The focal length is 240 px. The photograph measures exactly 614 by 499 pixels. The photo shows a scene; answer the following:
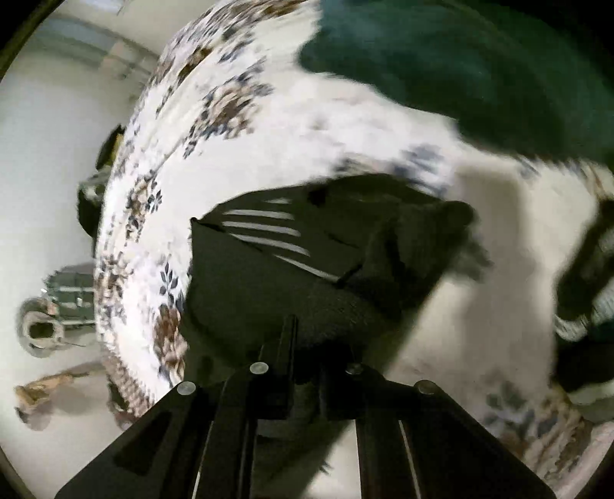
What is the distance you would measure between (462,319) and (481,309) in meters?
0.02

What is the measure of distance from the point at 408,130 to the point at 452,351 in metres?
0.21

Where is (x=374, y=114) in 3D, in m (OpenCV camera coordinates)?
(0.071, -0.149, 0.209)

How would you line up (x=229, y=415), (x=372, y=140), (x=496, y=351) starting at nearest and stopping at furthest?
(x=229, y=415), (x=496, y=351), (x=372, y=140)

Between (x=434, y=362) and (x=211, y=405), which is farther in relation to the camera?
(x=434, y=362)

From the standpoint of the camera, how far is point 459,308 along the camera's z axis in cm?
17.9

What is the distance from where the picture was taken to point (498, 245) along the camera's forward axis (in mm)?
156

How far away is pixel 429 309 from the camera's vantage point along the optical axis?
0.19 metres

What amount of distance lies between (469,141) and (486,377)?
0.730ft

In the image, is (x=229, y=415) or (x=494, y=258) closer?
(x=229, y=415)

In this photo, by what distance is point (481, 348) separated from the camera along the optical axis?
0.521ft

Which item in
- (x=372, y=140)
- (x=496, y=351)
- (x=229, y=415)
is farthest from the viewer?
(x=372, y=140)

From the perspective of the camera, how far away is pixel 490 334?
15.6cm

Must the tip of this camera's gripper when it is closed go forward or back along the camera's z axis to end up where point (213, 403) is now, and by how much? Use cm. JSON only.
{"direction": "back", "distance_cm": 6.3}

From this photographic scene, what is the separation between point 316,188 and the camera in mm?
239

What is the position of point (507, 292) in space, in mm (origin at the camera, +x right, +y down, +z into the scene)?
(176, 32, 149)

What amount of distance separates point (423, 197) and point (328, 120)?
137mm

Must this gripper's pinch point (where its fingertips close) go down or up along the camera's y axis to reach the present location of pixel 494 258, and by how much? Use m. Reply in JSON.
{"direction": "up", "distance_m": 0.034}

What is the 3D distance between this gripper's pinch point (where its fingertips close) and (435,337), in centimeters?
13.7

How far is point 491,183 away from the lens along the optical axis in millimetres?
156

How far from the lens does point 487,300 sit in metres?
0.16

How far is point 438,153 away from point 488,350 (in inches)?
7.38

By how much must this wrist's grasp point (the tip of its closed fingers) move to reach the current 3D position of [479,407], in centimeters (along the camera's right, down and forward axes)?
(16.9, 11.3, 2.0)

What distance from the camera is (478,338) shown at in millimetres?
161

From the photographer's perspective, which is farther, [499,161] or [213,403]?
[499,161]

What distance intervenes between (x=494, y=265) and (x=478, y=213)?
0.155 ft

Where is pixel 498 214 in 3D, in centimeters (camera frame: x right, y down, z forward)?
(16.8, -3.6, 15.4)
